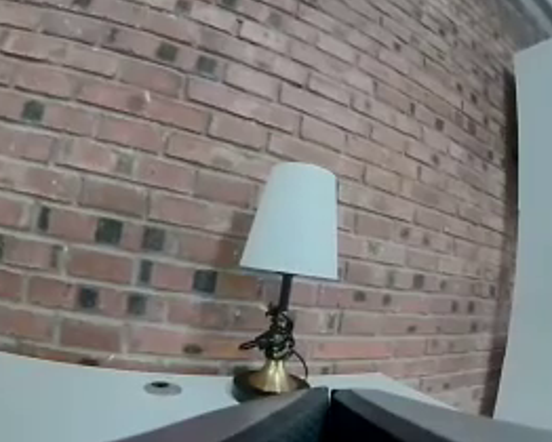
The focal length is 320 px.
Query: what depth is the point at <192, 289> at
(in metres) Leave out the unit.
Result: 0.554
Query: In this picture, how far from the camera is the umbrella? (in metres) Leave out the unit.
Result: Not in the image.
